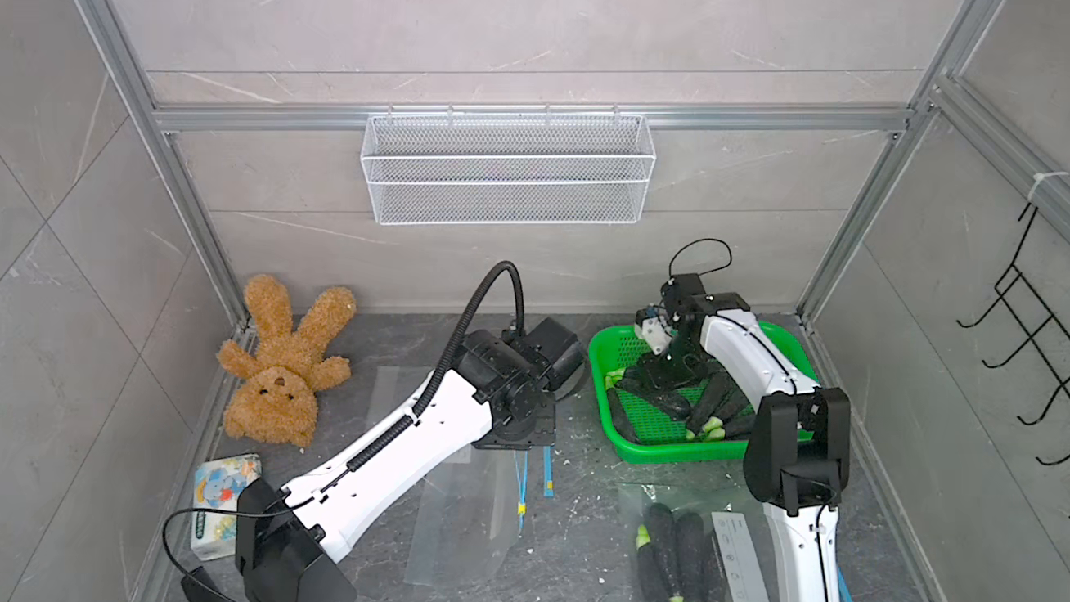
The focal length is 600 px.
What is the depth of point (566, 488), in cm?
97.9
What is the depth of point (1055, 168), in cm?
72.2
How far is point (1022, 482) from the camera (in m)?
0.79
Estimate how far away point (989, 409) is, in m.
0.84
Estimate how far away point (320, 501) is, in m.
0.47
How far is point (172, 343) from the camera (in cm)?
101.9
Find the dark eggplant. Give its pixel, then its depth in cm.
(712, 589), 84.7 cm
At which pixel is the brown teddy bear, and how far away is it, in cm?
(280, 377), 99.1 cm
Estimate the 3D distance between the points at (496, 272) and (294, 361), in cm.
56.7
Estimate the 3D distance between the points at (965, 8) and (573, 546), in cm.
94.3
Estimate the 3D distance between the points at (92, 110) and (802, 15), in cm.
102.0
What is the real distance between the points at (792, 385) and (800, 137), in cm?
53.4
